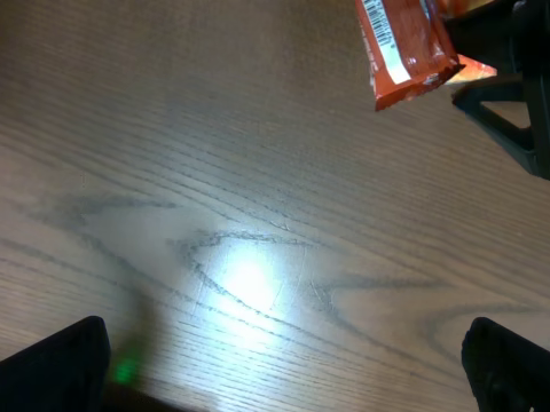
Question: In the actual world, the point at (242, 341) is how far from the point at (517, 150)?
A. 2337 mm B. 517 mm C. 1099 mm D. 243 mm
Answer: D. 243 mm

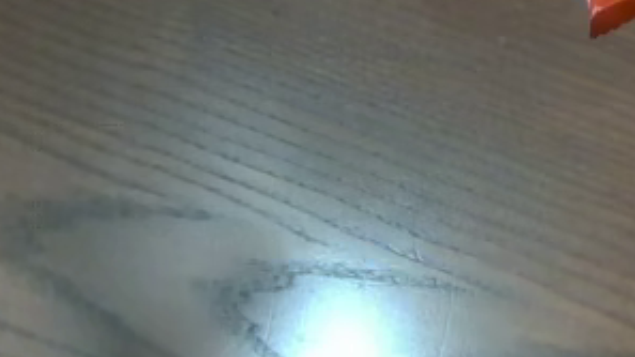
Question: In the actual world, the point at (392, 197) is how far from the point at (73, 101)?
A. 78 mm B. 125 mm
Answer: B. 125 mm

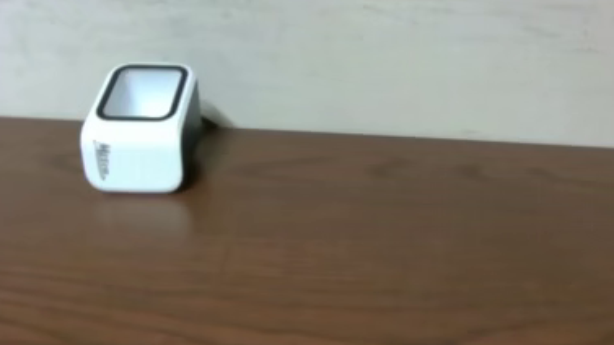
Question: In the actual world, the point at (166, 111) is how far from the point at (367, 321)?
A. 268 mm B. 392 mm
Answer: A. 268 mm

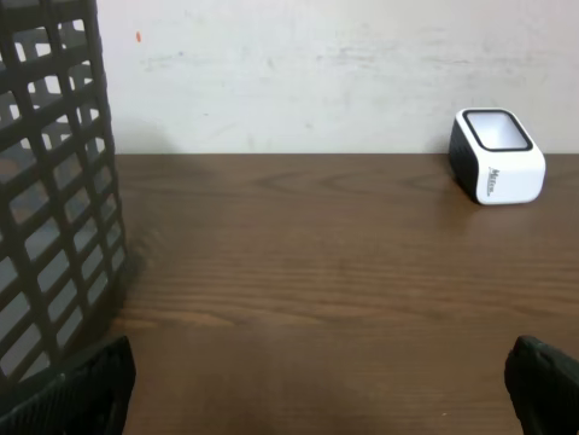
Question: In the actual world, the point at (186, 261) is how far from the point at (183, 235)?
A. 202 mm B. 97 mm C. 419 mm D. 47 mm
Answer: D. 47 mm

